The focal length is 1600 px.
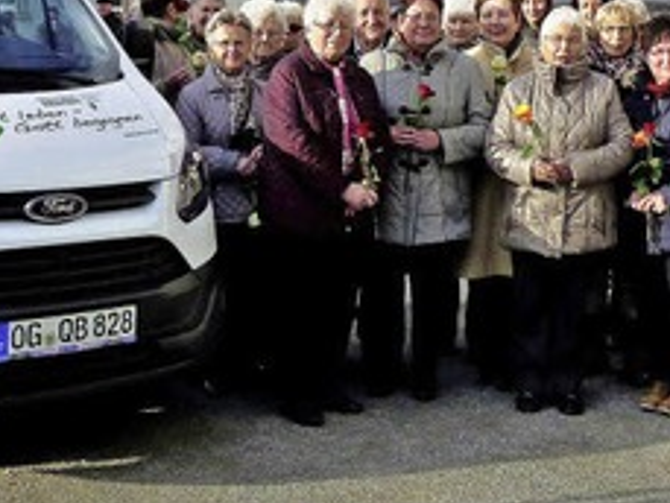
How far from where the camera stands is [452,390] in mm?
7417

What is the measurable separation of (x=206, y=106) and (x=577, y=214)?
65.0 inches

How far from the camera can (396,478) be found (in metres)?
6.00

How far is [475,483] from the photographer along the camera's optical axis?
19.4 feet

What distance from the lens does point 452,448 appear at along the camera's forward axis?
21.0 feet

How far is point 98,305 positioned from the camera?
5.64 metres

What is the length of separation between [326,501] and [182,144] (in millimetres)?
1487

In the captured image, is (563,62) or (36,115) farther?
(563,62)

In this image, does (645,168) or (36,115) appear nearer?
(36,115)

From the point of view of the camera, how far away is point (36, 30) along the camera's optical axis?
21.4 ft

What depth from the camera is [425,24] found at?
6.95m

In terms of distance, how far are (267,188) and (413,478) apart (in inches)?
54.8

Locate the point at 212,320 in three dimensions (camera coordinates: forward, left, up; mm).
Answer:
(6114, 465, -260)

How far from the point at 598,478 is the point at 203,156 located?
2024mm

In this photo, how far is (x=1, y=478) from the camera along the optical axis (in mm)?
5904

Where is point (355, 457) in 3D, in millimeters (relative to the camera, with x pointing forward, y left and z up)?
(6280, -81, -805)

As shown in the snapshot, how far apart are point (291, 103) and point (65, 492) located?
184 cm

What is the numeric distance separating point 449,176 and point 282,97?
0.89m

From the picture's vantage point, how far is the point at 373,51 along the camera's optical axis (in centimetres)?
714

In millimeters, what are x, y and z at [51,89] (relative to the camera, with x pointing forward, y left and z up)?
(6045, 1063, 610)
